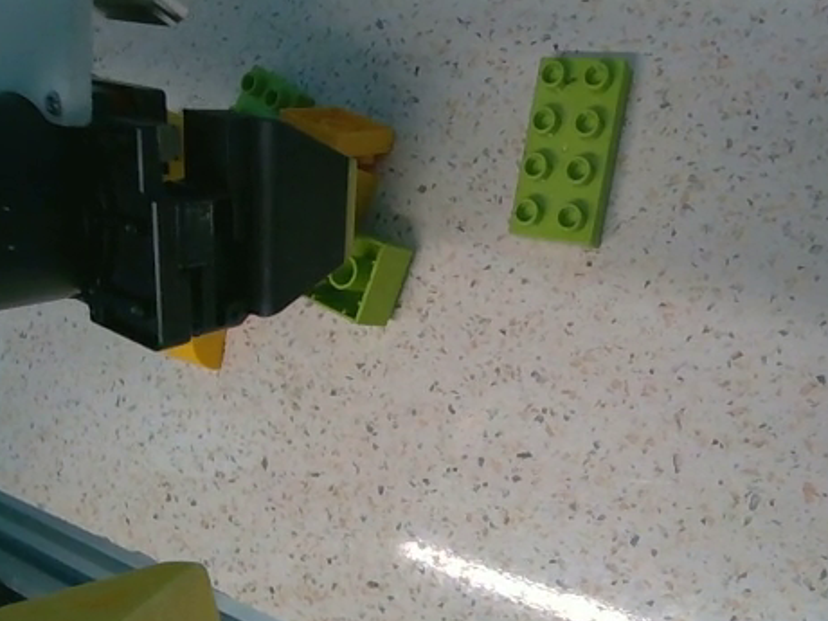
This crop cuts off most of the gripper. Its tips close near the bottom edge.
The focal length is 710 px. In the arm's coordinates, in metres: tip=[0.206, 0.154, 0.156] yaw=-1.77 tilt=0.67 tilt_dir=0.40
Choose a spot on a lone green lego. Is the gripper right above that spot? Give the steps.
Lone green lego: pixel (569, 144)
Going straight down, the gripper lands at: (717, 475)
Gap right in the image ≈ -0.043 m
Gap up in the image ≈ 0.112 m
Image right, in the arm's axes = (cos(yaw), sin(yaw)) = (cos(-1.77), sin(-1.77)) = (-0.198, -0.980)
Image up, in the arm's axes = (-sin(yaw), cos(yaw)) = (0.980, -0.198)
Move = gap right · image right + gap up · image up = -0.043 · (-0.198, -0.980) + 0.112 · (0.980, -0.198) = (0.118, 0.020) m
Goal = tip + move = (0.206, 0.154) + (0.118, 0.020) = (0.324, 0.174) m
Length of the move = √(0.118² + 0.020²) = 0.120 m
Lined up (within 0.02 m)? 0.120 ≥ 0.02, so no
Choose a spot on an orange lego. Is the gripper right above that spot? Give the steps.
Orange lego: pixel (344, 130)
Going straight down, the gripper lands at: (717, 475)
Gap right in the image ≈ -0.128 m
Gap up in the image ≈ 0.126 m
Image right, in the arm's axes = (cos(yaw), sin(yaw)) = (cos(-1.77), sin(-1.77)) = (-0.198, -0.980)
Image up, in the arm's axes = (-sin(yaw), cos(yaw)) = (0.980, -0.198)
Move = gap right · image right + gap up · image up = -0.128 · (-0.198, -0.980) + 0.126 · (0.980, -0.198) = (0.149, 0.100) m
Goal = tip + move = (0.206, 0.154) + (0.149, 0.100) = (0.355, 0.254) m
Length of the move = √(0.149² + 0.100²) = 0.179 m
Lined up (within 0.02 m)? 0.179 ≥ 0.02, so no
